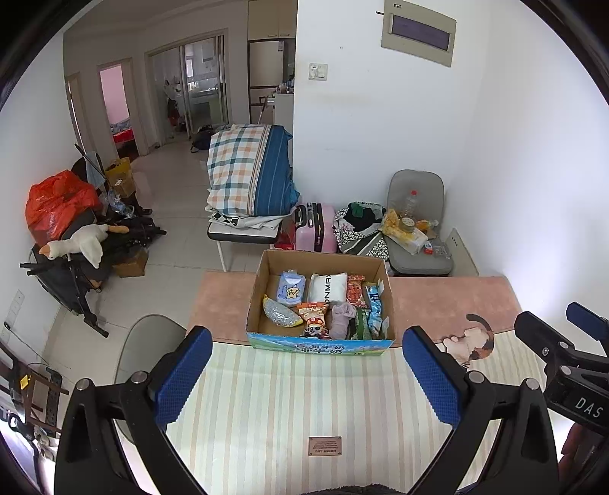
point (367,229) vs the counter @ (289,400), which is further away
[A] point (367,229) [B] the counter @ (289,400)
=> A
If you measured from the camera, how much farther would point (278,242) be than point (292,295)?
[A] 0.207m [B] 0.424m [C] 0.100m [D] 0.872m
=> D
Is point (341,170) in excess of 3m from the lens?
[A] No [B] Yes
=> A
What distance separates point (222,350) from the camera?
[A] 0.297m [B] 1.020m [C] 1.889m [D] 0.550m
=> D
